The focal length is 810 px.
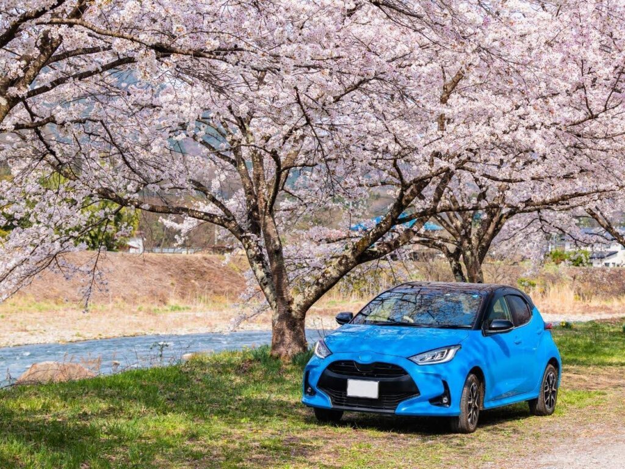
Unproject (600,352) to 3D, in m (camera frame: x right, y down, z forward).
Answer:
(6.15, 2.52, 17.27)

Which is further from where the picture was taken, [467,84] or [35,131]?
[467,84]

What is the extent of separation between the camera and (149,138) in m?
12.8

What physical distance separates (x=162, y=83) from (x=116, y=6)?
2264 millimetres

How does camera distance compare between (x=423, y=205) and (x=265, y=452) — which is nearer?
(x=265, y=452)

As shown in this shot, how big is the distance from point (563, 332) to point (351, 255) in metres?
11.8

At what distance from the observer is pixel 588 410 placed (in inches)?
397

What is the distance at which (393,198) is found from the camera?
59.3 feet

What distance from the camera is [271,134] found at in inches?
489

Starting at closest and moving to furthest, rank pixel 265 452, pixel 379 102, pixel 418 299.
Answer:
1. pixel 265 452
2. pixel 418 299
3. pixel 379 102

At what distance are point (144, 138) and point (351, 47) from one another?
12.4 ft

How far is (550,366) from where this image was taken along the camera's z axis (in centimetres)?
1024

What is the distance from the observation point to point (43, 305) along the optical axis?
1373 inches

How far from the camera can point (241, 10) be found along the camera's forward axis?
9539 millimetres

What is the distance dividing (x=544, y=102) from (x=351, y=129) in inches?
128

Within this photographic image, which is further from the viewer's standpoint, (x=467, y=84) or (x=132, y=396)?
(x=467, y=84)

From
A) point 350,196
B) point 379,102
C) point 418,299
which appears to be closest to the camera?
point 418,299

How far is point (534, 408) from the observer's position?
389 inches

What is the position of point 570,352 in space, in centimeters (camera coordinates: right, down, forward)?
(556, 253, 1742)

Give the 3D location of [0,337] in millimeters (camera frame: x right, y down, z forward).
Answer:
(-10142, 3348, 26359)

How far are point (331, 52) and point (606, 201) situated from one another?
1149cm

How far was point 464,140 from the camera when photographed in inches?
466

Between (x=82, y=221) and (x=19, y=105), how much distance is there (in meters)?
3.31
